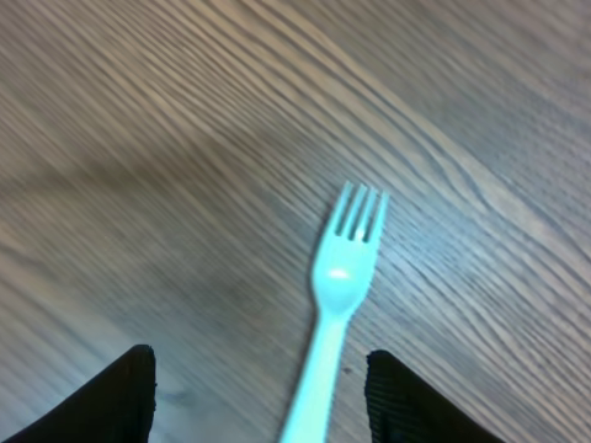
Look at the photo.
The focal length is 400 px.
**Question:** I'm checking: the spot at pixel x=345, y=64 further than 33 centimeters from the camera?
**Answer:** No

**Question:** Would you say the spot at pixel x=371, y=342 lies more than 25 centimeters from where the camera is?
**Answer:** No

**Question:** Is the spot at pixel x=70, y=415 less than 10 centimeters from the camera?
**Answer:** Yes

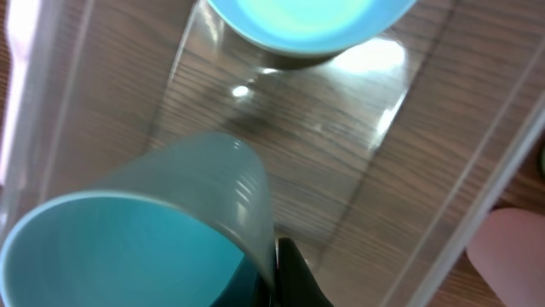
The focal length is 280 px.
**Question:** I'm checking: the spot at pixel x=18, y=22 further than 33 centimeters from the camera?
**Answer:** No

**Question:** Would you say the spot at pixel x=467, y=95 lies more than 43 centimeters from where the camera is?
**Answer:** No

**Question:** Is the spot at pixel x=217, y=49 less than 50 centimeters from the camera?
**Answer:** Yes

